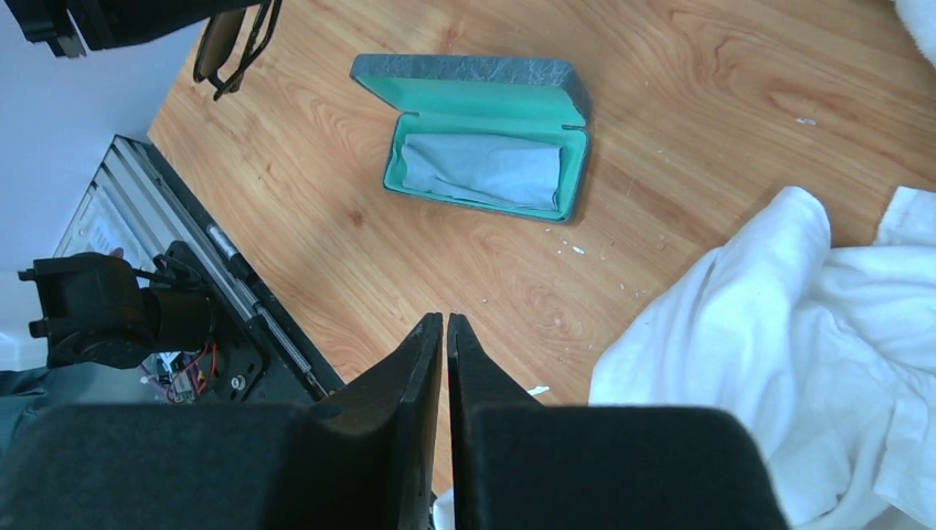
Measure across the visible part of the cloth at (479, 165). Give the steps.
Actual span: about 5.2 cm
Endpoints: (477, 201), (482, 135)
Apparent span = sqrt((482 - 477)^2 + (201 - 135)^2) = 66 px
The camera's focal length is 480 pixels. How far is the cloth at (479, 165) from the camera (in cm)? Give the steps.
Distance from the camera = focal length * actual span / apparent span = 480 * 5.2 / 66 = 37.8 cm
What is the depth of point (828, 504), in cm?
21.7
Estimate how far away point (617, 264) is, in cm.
31.7
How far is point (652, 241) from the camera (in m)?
0.31
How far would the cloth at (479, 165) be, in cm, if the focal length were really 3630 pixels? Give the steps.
Distance from the camera = focal length * actual span / apparent span = 3630 * 5.2 / 66 = 286.0 cm
